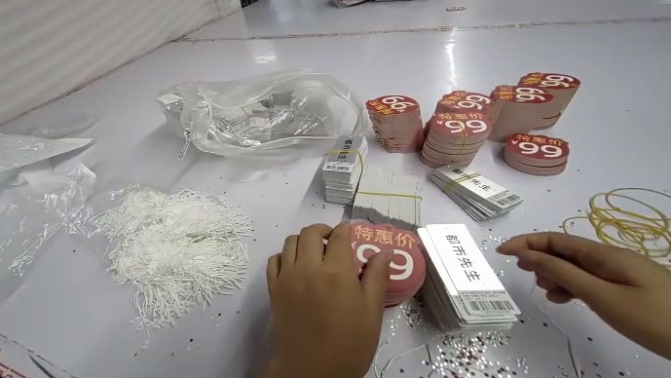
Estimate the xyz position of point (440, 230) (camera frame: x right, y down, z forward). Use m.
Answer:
(0.090, 0.046, 0.312)

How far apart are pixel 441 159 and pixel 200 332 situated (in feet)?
1.236

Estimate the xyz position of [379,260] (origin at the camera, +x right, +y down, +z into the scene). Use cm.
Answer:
(3.1, 7.0, 26.2)

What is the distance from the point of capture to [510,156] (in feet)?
1.523

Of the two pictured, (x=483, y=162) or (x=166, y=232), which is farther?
(x=483, y=162)

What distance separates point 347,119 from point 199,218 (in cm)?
32.0

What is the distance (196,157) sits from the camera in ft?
1.583

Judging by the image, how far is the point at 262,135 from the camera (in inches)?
17.50

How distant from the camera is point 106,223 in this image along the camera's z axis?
38.7 cm

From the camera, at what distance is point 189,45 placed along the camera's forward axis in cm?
99.8

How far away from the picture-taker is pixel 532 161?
45.0 cm

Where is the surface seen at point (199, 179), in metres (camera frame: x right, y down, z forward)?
(-0.214, -0.018, 0.455)

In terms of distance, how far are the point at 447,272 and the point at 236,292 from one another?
0.669 ft

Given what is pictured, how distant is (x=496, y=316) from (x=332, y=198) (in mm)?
206

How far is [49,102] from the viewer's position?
71.8 centimetres

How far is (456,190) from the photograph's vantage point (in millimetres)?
416

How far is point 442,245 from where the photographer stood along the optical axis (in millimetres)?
303

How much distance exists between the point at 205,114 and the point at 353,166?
8.32 inches

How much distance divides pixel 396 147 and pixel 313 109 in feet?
0.486
